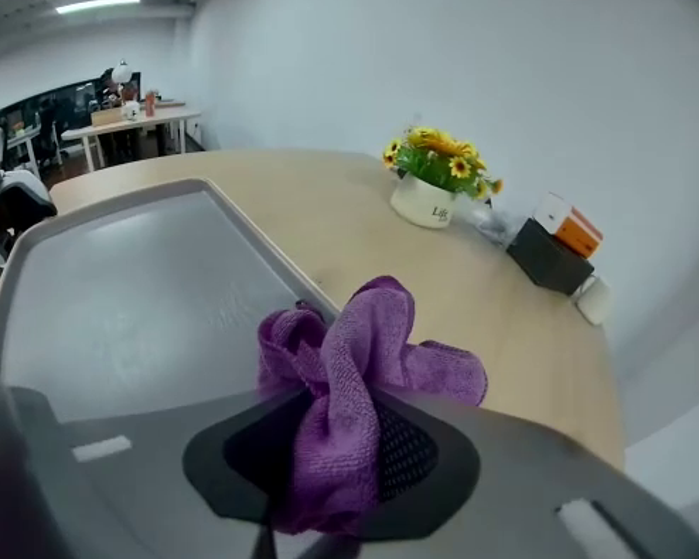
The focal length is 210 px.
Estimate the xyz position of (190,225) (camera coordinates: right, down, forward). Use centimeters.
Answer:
(-17.1, -5.8, 19.3)

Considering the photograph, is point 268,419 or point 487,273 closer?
point 268,419

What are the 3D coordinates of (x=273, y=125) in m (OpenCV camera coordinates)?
(-0.480, -1.002, 1.154)

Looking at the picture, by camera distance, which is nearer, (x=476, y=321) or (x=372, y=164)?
(x=476, y=321)

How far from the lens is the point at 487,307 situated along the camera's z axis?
26.1 cm

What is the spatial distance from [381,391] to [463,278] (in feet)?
0.880

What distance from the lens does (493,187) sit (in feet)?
1.184

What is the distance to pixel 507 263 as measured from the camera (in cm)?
39.8

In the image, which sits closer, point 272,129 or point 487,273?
point 487,273

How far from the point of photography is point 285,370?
9.5 centimetres

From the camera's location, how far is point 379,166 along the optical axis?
69.1cm

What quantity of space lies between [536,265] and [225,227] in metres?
0.547

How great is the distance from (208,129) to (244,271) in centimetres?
297.0

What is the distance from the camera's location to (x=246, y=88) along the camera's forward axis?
1.205 metres

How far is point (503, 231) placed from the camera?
0.444 metres

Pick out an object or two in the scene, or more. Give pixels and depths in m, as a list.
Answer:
- purple cloth (347, 374): 0.084 m

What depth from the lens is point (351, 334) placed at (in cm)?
9.8

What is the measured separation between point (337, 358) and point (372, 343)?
0.024m
